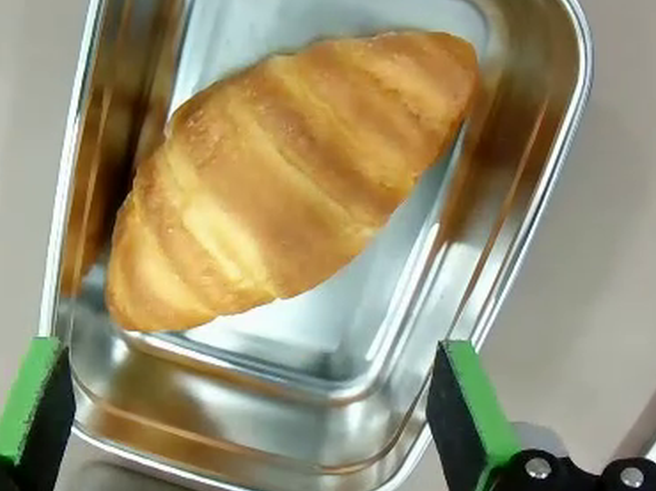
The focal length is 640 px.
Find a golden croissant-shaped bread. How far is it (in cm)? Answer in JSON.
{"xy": [277, 172], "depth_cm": 17.4}
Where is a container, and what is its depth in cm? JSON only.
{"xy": [289, 403], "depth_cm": 23.3}
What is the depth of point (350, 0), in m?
0.20
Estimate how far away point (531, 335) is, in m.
0.23
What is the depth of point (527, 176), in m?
0.16
